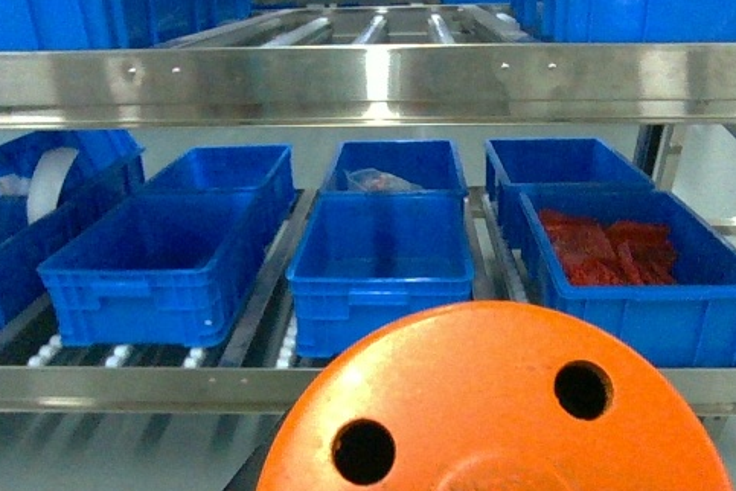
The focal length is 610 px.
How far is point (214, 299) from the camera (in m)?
1.122
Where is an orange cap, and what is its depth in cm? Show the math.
Position in the image: (502, 464)
Endpoints: (267, 455), (718, 455)
Span in the image = 718 - 267 = 451 px
True span ≈ 5.7 cm
Distance = focal length * true span / span in the image = 610 * 5.7 / 451 = 7.7 cm
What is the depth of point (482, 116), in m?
0.783
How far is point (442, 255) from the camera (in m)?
1.461
